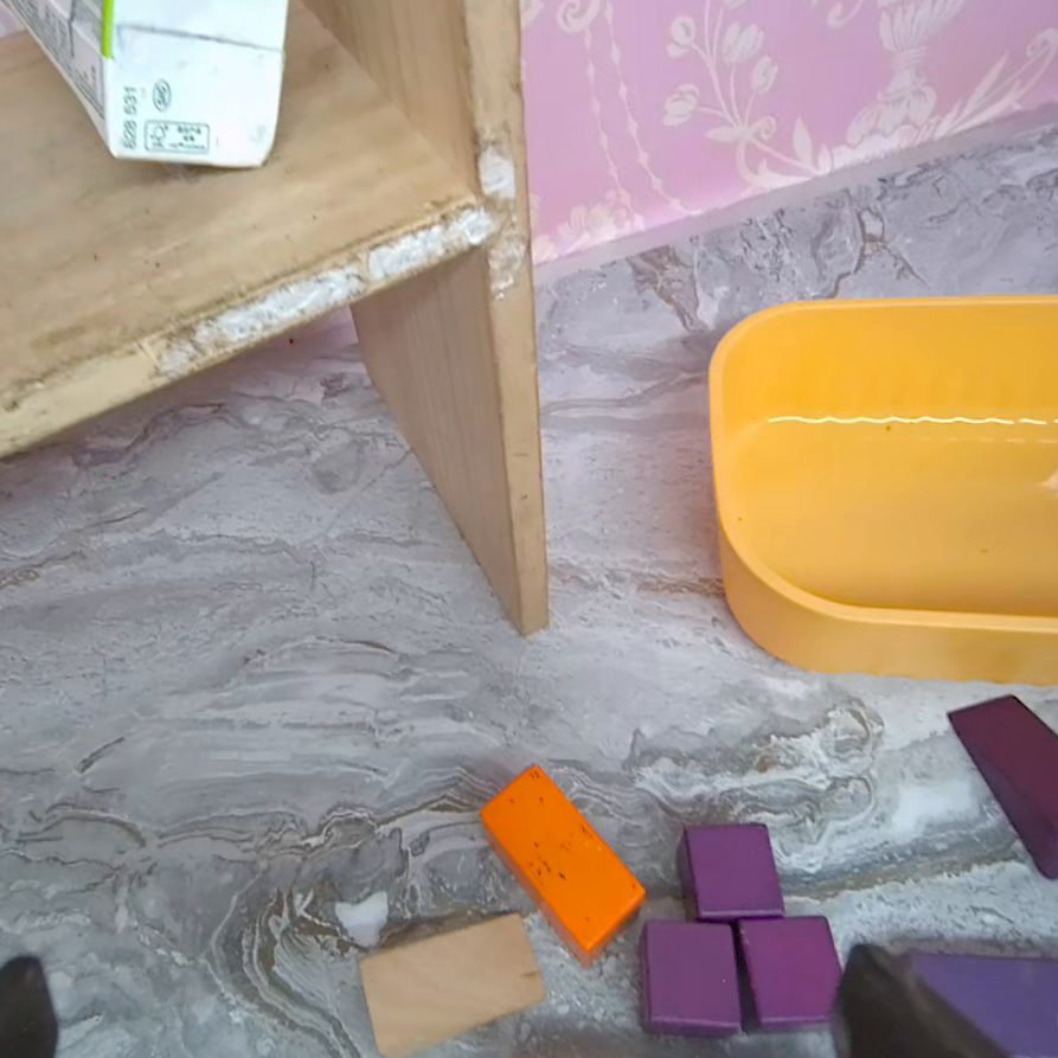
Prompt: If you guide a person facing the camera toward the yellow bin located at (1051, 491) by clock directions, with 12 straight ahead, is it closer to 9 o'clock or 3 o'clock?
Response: 9 o'clock

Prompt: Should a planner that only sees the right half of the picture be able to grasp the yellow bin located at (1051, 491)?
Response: yes

